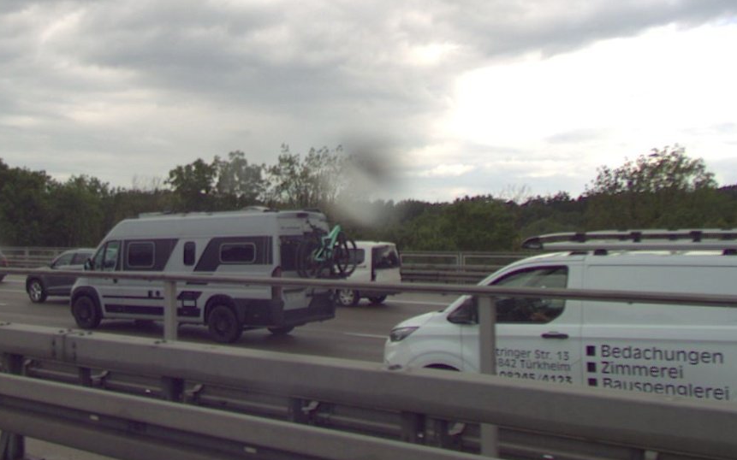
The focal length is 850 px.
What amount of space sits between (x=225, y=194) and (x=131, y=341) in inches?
1986

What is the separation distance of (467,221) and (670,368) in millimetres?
62647

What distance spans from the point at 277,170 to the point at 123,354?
180 ft

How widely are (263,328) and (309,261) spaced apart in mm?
1560

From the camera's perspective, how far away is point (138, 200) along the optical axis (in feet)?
239

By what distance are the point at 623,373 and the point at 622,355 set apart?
0.52 feet

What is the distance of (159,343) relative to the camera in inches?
650

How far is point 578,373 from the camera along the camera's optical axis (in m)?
8.73

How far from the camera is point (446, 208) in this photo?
70931mm

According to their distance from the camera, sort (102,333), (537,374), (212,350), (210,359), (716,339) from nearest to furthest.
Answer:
1. (716,339)
2. (537,374)
3. (210,359)
4. (212,350)
5. (102,333)

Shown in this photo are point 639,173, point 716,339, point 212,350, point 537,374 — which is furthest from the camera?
point 639,173

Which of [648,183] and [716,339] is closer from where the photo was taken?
[716,339]

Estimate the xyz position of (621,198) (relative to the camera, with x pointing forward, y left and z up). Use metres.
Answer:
(81.20, -21.60, 2.73)

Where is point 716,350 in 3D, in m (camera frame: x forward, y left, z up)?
(8.17, -2.94, -1.01)

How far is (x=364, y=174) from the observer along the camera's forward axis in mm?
72601

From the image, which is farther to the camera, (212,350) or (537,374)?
(212,350)

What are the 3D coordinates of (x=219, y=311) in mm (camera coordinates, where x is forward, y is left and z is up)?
(16479, 2906, -1549)

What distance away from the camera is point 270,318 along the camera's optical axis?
15822mm

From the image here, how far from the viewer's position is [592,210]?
3057 inches

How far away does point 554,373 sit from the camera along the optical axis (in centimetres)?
885

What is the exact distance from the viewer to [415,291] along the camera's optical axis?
5101 mm

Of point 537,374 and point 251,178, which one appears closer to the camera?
point 537,374

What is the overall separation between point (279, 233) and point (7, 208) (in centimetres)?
6101
